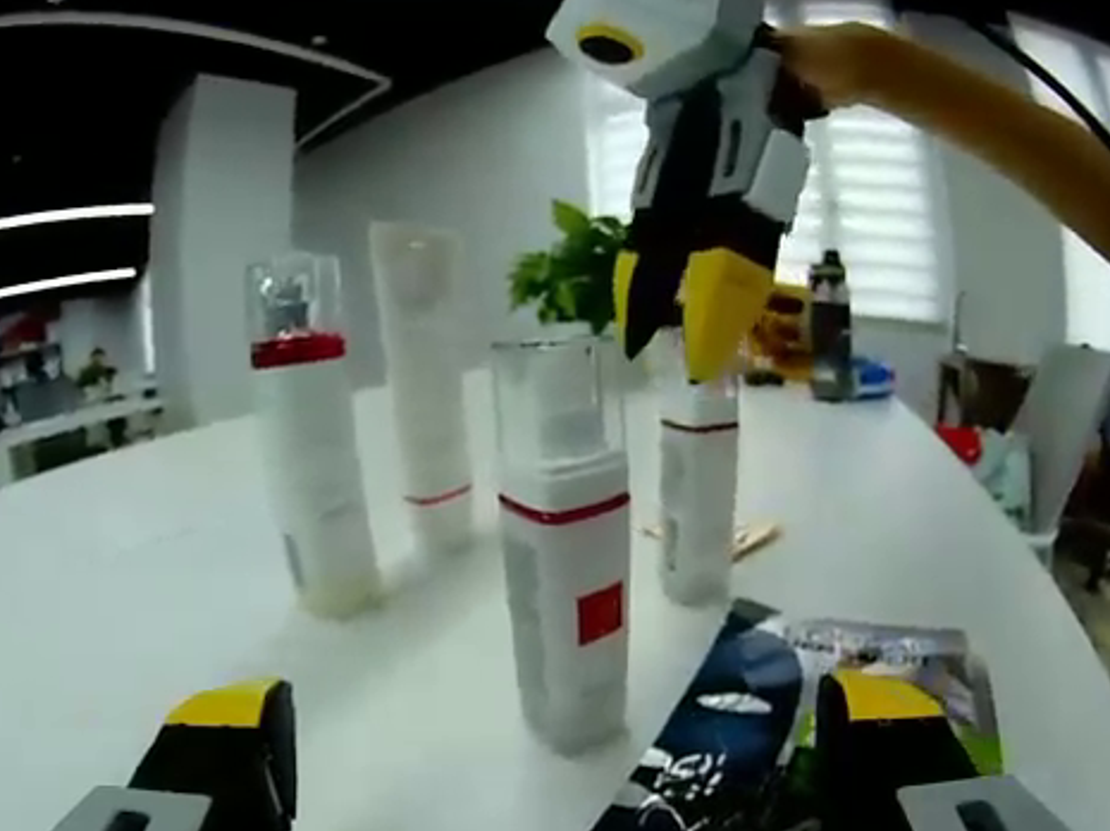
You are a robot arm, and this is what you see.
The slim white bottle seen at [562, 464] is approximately 32 millimeters in width.
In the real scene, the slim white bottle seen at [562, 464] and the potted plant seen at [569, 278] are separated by 846 millimeters, point to point.
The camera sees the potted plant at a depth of 895 millimeters.
